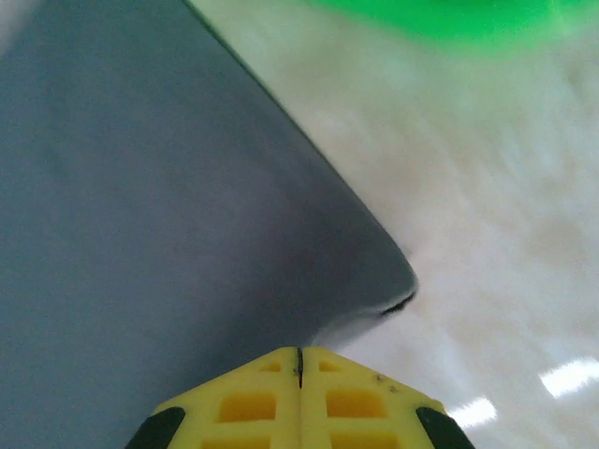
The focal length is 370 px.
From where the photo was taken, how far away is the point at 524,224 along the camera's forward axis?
202 millimetres

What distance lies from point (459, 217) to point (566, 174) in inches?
2.30

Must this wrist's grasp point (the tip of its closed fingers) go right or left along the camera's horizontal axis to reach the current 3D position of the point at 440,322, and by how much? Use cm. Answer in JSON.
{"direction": "right", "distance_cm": 8.3}

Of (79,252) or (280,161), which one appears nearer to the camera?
(280,161)

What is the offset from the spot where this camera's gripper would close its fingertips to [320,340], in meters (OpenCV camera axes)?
(0.013, 0.037, 0.142)

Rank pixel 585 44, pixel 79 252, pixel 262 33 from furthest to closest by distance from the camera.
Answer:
pixel 79 252 > pixel 262 33 > pixel 585 44

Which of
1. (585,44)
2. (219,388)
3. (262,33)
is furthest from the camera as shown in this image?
(262,33)

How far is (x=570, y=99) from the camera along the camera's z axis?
7.62 inches

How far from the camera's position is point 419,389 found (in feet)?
0.73

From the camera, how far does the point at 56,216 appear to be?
288mm

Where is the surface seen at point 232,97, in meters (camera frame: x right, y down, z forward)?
(-0.045, -0.088, 0.248)

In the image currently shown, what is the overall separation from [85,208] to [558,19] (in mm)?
330

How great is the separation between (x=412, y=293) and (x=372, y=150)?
0.295 feet

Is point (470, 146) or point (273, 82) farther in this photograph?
point (273, 82)

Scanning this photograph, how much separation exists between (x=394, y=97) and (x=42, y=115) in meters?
0.27

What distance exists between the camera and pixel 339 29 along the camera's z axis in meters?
0.23

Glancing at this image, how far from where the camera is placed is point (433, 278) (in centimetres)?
21.7

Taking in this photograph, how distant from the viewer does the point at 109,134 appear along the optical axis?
0.28m

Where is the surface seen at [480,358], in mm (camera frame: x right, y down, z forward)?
(105, 75, 212)

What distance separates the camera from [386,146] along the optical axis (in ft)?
0.73

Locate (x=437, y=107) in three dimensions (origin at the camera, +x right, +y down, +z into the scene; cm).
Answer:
(8.0, -7.1, 21.3)

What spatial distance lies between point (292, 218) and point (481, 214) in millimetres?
112

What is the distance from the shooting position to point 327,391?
7.0 centimetres

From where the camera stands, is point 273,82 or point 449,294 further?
point 273,82

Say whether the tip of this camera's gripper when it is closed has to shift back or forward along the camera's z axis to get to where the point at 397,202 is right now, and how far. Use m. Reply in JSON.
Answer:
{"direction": "forward", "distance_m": 0.128}

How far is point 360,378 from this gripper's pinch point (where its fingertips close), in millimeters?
23
